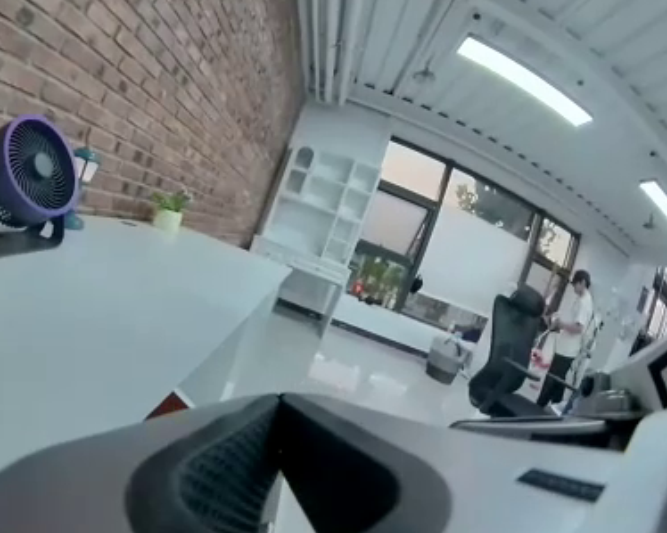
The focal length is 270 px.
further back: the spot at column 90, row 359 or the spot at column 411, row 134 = spot at column 411, row 134
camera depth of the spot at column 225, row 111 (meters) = 1.2
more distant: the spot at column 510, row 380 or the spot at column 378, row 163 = spot at column 378, row 163
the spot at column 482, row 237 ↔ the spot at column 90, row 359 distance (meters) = 4.1
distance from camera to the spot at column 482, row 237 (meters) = 3.6
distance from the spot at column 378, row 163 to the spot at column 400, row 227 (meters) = 0.9
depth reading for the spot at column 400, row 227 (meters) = 3.5
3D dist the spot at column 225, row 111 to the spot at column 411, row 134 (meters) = 2.6
